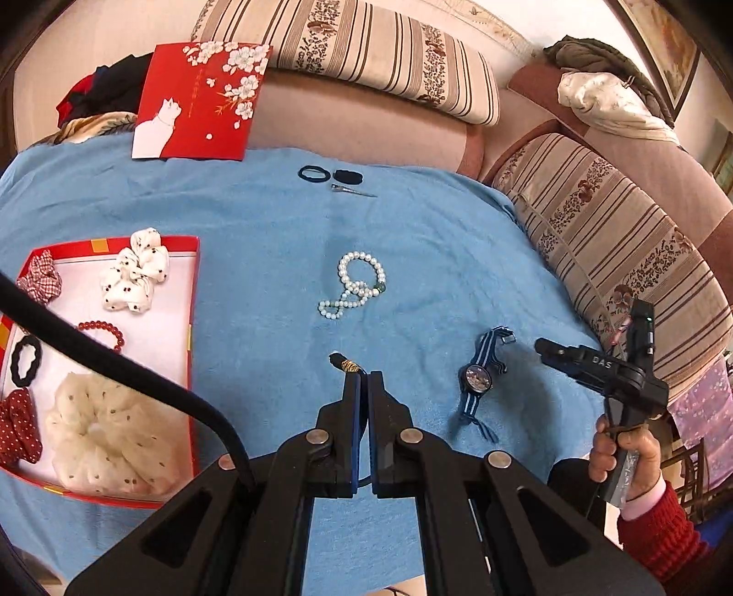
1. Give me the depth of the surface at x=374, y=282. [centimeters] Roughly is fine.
It's roughly 35cm from the lens.
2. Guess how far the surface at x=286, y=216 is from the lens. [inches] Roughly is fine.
Roughly 14in from the viewpoint.
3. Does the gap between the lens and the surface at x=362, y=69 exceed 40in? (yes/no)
No.
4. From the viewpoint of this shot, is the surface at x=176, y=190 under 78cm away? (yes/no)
Yes.
